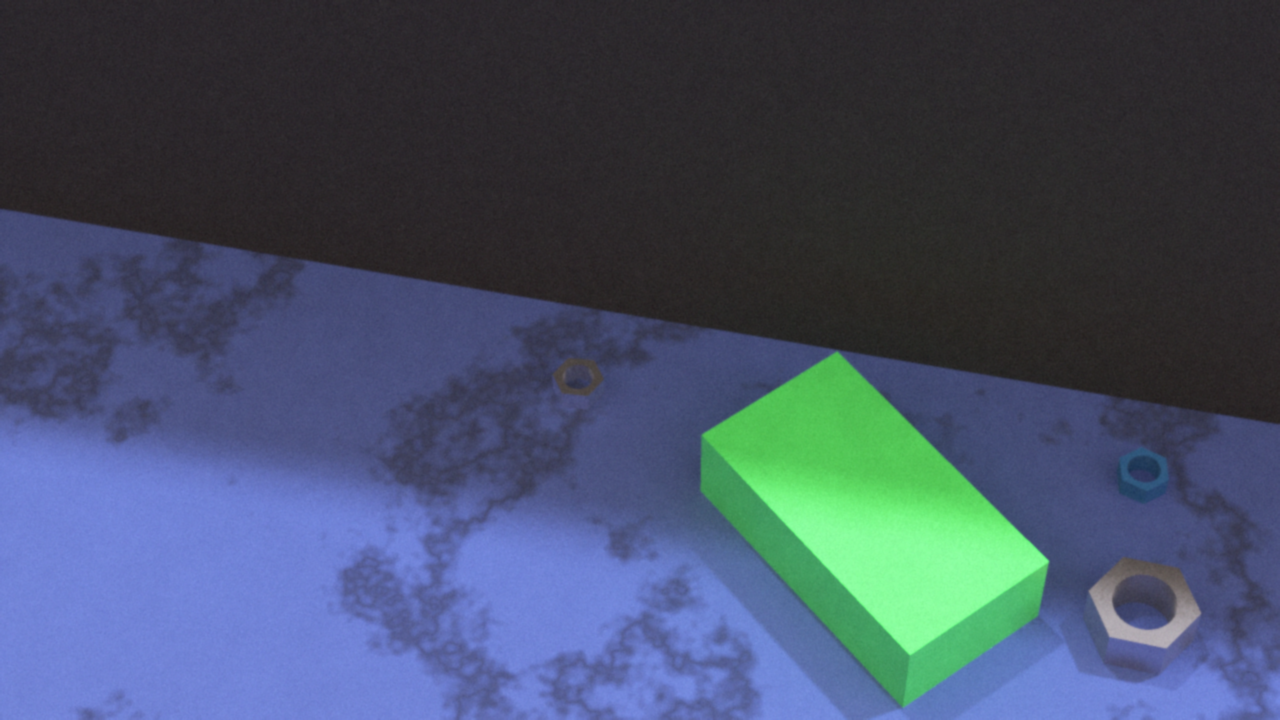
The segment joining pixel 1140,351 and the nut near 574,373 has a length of 11.9 cm.
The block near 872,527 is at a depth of 55.0 cm.
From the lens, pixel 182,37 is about 56.9 cm away.
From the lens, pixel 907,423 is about 56.6 cm away.
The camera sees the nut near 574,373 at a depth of 59.6 cm.
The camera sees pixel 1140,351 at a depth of 58.1 cm.
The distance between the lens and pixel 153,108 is 58.9 cm.
